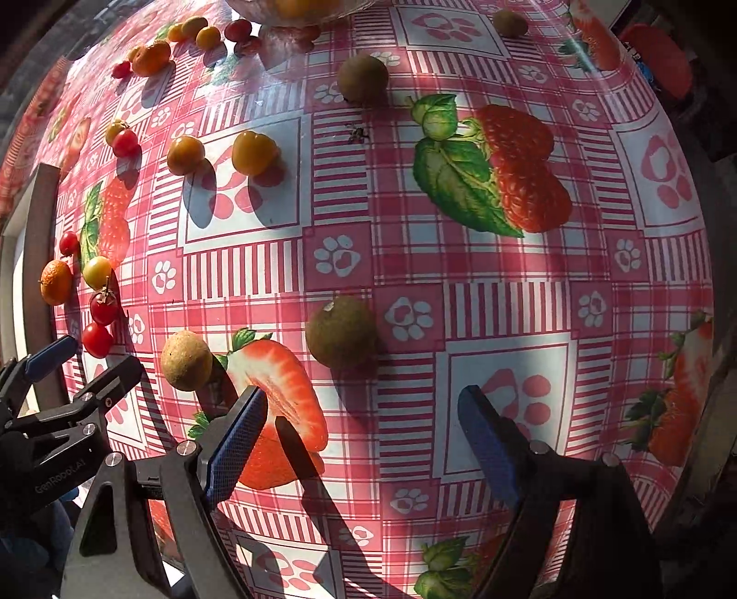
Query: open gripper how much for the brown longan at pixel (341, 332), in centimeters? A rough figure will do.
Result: 3 centimeters.
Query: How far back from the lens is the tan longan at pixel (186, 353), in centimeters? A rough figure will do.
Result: 11 centimeters.
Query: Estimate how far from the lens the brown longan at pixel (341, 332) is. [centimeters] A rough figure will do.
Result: 10 centimeters.
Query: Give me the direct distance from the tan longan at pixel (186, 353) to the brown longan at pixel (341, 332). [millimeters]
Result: 70 millimeters.
